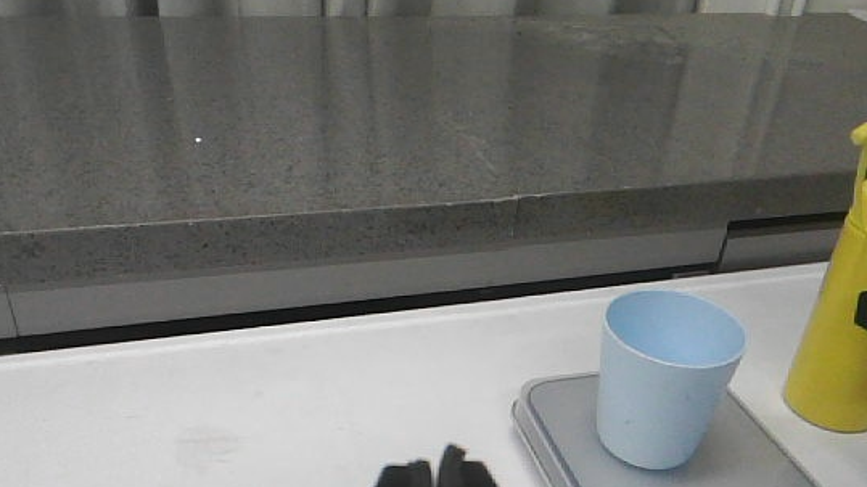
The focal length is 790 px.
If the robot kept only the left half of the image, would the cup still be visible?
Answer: no
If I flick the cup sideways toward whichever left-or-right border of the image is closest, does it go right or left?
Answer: right
